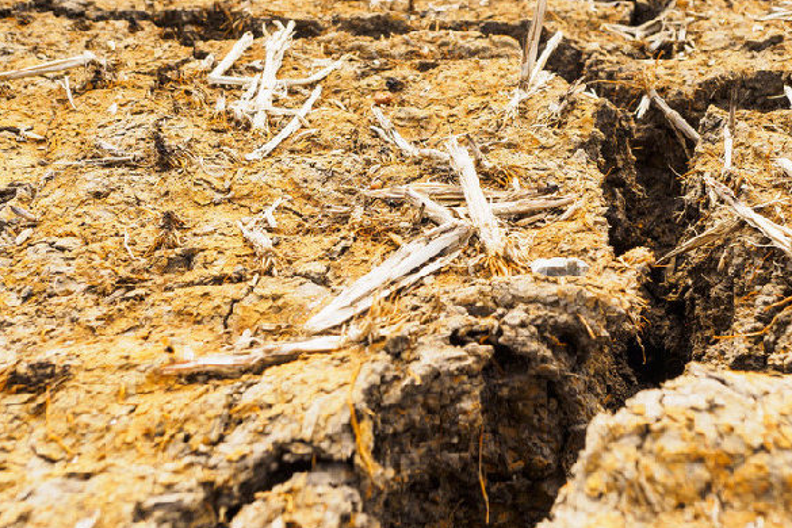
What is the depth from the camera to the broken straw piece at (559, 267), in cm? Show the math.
Edges: (529, 266), (589, 266)
Physical size parallel to the image plane ≈ 3.4 cm
Size in the image = 589 - 529 = 60 px
Focal length ≈ 860 px
Distance from the camera = focal length × physical size / size in the image = 860 × 3.4 / 60 = 48.7 cm
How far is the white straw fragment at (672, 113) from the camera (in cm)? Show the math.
Edges: (649, 92), (698, 142)
Physical size parallel to the image plane ≈ 5.7 cm
Size in the image = √((698 - 649)² + (142 - 92)²) = 70 px
Distance from the camera = focal length × physical size / size in the image = 860 × 5.7 / 70 = 70.0 cm
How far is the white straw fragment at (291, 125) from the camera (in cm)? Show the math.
Edges: (249, 160), (322, 88)
Physical size parallel to the image plane ≈ 7.8 cm
Size in the image = √((322 - 249)² + (160 - 88)²) = 103 px
Distance from the camera = focal length × physical size / size in the image = 860 × 7.8 / 103 = 65.1 cm
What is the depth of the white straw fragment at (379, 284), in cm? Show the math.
Edges: (305, 323), (473, 227)
Physical size parallel to the image plane ≈ 11.3 cm
Size in the image = √((473 - 305)² + (323 - 227)²) = 193 px
Distance from the camera = focal length × physical size / size in the image = 860 × 11.3 / 193 = 50.4 cm
